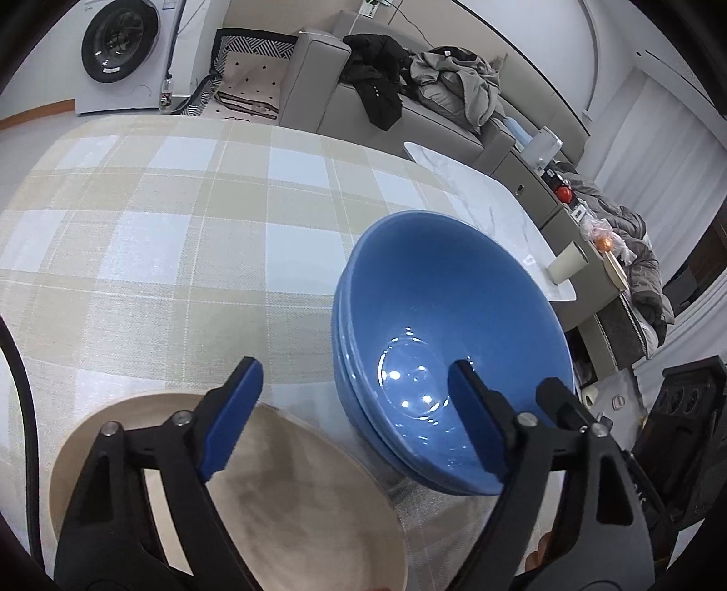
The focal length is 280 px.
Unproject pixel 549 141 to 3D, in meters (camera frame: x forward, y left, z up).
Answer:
(1.435, -1.417, 1.088)

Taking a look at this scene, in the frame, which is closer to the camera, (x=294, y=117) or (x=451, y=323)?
(x=451, y=323)

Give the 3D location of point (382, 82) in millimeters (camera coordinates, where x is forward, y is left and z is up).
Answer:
(1395, -178, 1325)

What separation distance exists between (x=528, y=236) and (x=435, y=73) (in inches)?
58.06

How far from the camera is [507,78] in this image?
6.750 feet

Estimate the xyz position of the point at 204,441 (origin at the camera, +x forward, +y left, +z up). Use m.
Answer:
(0.060, 0.041, -0.041)

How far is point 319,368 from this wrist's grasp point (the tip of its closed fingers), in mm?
100

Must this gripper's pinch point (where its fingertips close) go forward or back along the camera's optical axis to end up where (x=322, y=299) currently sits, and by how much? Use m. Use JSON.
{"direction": "forward", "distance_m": 0.136}

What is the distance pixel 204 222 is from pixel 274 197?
0.098 metres

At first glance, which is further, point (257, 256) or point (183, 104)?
point (183, 104)

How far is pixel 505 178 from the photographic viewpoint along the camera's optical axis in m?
1.840

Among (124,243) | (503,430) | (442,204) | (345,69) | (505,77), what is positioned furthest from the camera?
(505,77)

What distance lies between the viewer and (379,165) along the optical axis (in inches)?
19.08

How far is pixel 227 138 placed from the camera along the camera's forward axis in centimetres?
35.2

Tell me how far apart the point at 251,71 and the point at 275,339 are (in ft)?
9.212

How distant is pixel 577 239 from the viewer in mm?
1317

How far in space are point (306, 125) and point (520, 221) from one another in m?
1.426

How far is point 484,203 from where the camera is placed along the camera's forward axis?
96.3 centimetres

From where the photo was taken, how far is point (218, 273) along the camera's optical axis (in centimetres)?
23.4

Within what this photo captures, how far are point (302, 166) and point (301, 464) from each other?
0.384m

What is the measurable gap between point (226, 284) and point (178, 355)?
79 millimetres

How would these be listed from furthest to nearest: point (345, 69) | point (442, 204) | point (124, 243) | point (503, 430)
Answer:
1. point (345, 69)
2. point (442, 204)
3. point (124, 243)
4. point (503, 430)

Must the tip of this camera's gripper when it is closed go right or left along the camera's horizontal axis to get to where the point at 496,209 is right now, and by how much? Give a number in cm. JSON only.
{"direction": "right", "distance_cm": 57.9}

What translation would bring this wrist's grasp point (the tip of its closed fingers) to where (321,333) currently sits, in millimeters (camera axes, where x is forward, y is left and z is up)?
(112, 29, -3)

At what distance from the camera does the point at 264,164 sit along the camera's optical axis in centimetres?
35.6

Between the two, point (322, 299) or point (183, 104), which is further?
point (183, 104)

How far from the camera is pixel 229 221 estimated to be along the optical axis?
0.276 meters
